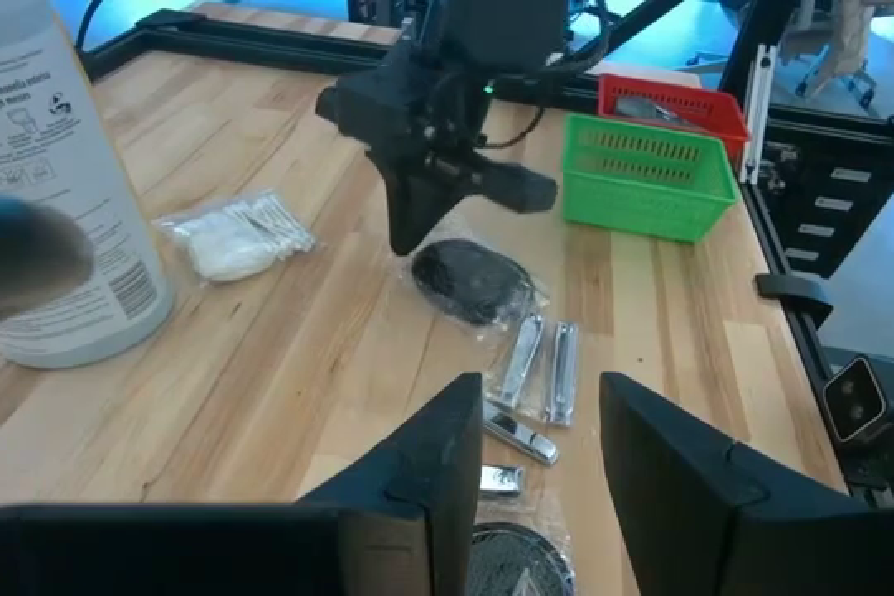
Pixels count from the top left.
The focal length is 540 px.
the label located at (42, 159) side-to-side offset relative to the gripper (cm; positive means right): -23.3
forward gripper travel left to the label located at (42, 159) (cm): 16.8
